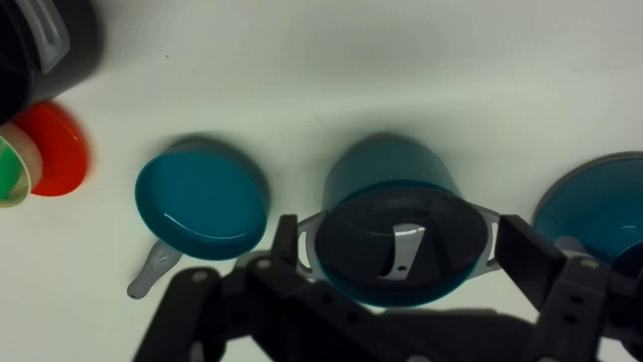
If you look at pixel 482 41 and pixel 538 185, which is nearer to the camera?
pixel 482 41

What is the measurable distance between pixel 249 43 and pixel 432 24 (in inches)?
5.19

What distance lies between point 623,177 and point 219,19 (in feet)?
1.060

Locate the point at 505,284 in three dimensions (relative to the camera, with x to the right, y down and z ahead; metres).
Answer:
(0.185, 0.103, 0.373)

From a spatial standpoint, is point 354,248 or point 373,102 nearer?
point 354,248

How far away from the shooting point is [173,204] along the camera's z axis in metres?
0.345

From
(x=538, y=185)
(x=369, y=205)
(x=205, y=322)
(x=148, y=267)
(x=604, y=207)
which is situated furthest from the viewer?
(x=148, y=267)

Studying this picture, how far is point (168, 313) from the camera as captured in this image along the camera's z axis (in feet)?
0.307

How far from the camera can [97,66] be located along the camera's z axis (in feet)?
0.938

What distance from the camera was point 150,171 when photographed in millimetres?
312

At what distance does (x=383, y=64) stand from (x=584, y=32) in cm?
13.9

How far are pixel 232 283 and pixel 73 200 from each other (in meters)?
0.318

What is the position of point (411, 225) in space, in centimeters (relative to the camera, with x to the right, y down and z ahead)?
(5.4, 2.6, 22.6)

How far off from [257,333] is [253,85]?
0.212 meters

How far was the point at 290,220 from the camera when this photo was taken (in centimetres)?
14.8

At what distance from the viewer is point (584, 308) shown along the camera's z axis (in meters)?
0.088

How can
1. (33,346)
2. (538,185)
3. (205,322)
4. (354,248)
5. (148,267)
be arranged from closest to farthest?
(205,322) < (354,248) < (538,185) < (148,267) < (33,346)

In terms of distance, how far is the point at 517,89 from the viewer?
0.907 ft

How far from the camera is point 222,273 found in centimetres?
38.0

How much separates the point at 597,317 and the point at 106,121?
1.122 ft

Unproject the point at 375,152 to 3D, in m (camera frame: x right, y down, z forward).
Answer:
(0.038, -0.022, 0.270)

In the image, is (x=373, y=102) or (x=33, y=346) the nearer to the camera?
(x=373, y=102)

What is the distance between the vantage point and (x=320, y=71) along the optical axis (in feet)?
0.913
